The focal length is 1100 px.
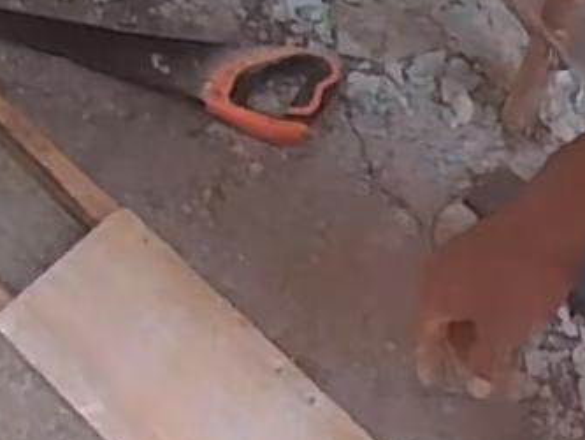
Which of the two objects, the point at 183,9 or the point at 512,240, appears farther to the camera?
the point at 183,9

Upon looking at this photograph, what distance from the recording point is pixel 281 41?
4.236ft

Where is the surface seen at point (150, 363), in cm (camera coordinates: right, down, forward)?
(-13.2, 13.3, 103.1)

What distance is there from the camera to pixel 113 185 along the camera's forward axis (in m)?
1.164

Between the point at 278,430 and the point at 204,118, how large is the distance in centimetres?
36.4

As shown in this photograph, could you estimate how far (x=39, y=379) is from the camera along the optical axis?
43.41 inches

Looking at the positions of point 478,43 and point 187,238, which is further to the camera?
point 478,43

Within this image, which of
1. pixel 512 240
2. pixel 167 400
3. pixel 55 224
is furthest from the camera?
pixel 55 224

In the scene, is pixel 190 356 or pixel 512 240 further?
pixel 190 356

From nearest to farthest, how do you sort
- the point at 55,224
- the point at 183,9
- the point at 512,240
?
the point at 512,240 → the point at 55,224 → the point at 183,9

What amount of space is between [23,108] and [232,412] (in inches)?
15.21

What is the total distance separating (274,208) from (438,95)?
0.260 metres

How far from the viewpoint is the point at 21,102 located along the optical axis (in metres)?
1.150

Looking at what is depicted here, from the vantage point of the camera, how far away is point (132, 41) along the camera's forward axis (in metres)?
1.239

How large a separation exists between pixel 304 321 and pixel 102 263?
0.218 meters

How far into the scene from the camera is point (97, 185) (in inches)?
44.33

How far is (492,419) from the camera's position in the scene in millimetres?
1131

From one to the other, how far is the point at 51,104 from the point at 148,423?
356mm

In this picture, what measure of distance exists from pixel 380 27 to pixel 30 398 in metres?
0.579

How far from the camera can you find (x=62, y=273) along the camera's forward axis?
3.487 ft

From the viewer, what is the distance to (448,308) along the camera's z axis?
587 mm

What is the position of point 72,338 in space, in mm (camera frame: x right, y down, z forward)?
(-204, 110, 1037)

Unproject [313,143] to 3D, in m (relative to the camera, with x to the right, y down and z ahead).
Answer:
(0.023, -0.084, 1.219)
